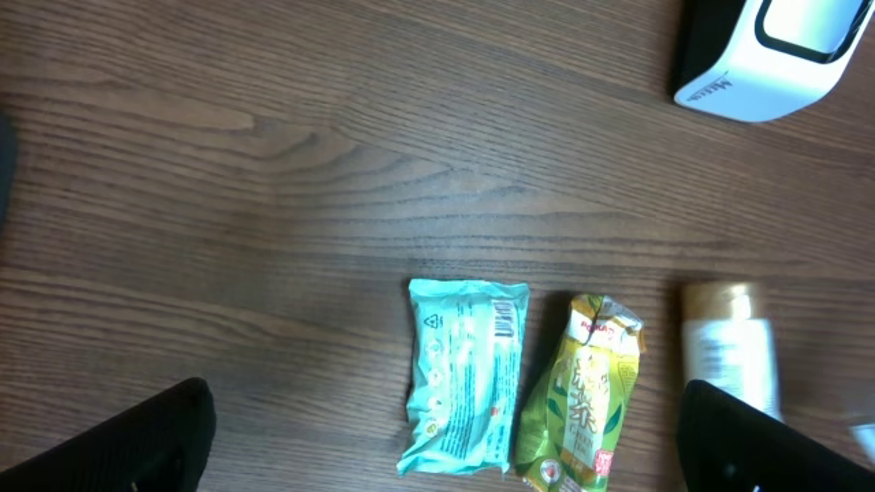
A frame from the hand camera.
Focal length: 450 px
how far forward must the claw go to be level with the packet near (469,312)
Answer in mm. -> About 170 mm
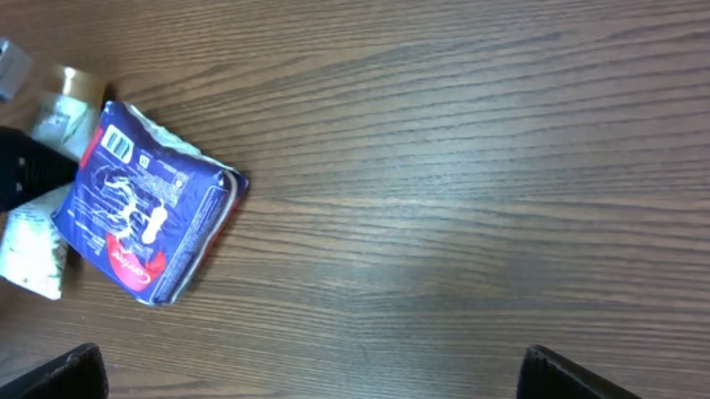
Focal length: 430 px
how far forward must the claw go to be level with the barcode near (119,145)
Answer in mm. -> About 260 mm
